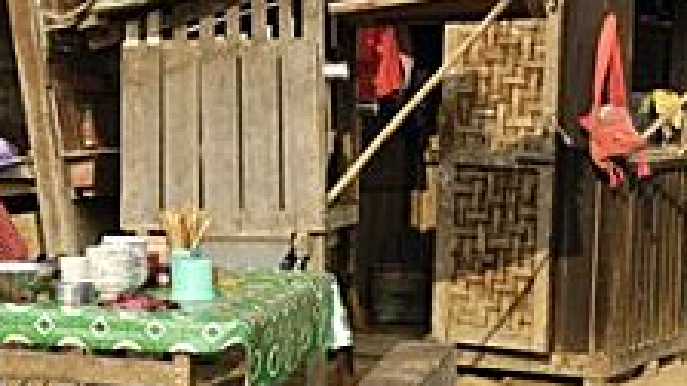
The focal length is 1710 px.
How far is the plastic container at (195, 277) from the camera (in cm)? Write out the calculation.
Edges: (192, 250), (192, 305)
Actual size ~ 19.8 cm
Size in pixels = 305 - 250 = 55 px
Depth = focal length * actual size / size in pixels = 1710 * 19.8 / 55 = 615.6 cm
